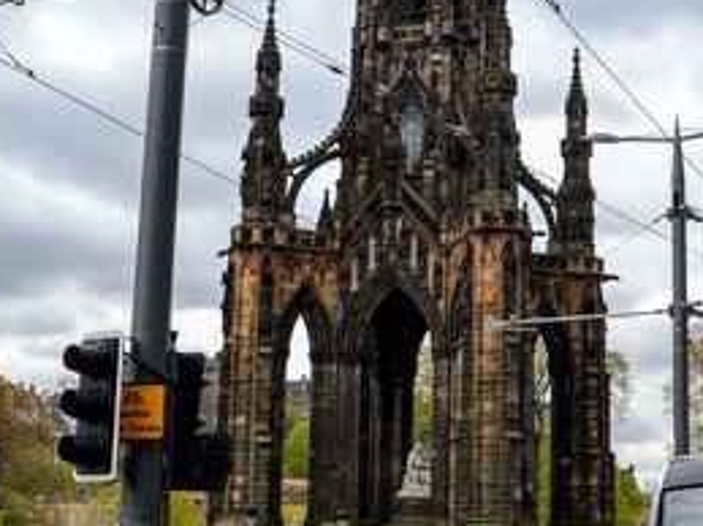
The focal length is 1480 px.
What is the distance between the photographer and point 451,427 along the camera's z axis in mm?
52132

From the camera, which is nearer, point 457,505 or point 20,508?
point 457,505

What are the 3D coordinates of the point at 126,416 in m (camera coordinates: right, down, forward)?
(-1.42, 0.96, 9.68)

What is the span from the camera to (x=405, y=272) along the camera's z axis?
181ft

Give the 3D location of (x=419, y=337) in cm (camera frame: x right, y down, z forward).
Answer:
(267, 289, 5819)

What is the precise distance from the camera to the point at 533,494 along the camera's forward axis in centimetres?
5005

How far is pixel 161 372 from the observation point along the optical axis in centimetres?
959

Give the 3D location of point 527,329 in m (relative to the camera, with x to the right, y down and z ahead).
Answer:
(5.98, 2.25, 50.21)

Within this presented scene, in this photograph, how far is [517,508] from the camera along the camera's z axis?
4931 centimetres

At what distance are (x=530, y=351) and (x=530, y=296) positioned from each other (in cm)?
538

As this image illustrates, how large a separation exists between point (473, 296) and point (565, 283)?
7676mm

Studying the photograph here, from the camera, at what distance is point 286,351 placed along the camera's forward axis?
2225 inches

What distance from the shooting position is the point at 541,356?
6819 cm

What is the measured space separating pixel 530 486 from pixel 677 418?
88.0 ft

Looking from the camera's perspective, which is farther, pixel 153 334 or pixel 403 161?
pixel 403 161

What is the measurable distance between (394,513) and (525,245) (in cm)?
1140

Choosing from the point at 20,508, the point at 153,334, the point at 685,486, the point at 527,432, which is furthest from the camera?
the point at 20,508

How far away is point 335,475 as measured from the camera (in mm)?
54880

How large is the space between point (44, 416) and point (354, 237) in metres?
18.1

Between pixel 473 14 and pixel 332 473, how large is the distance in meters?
19.1

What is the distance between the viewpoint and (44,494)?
233ft

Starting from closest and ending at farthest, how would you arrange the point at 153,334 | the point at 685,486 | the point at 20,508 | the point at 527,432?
1. the point at 153,334
2. the point at 685,486
3. the point at 527,432
4. the point at 20,508
